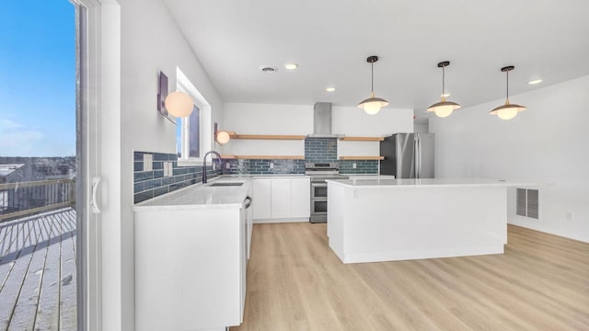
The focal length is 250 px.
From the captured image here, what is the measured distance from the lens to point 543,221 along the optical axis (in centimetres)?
392

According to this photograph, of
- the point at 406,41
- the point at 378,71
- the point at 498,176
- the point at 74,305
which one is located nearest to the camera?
the point at 74,305

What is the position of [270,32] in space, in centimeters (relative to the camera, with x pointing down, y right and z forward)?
(-120, -22, 222)

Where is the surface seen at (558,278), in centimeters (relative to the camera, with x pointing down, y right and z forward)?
(106, 249, 233)

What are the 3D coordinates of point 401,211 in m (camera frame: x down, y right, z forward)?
(0.52, 1.21, 2.80)

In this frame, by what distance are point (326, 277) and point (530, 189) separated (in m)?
4.09

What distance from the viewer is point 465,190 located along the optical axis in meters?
2.93

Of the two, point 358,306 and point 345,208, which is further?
point 345,208

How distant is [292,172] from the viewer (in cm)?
512

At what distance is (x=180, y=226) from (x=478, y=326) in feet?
6.64

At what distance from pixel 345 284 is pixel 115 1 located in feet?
8.30

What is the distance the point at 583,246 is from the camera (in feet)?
10.6

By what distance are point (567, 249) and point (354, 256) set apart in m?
2.81

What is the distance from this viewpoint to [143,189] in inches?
60.2

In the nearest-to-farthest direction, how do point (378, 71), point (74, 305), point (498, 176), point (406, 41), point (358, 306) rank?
point (74, 305), point (358, 306), point (406, 41), point (378, 71), point (498, 176)

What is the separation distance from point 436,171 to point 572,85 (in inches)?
115

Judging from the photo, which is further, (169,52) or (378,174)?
(378,174)

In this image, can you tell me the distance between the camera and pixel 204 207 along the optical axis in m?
1.44

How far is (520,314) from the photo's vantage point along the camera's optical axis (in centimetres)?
177

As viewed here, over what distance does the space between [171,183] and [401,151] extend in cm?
433

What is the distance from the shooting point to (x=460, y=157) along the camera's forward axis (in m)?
5.40

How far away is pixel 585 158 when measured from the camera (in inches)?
135

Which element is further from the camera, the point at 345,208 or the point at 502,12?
the point at 345,208
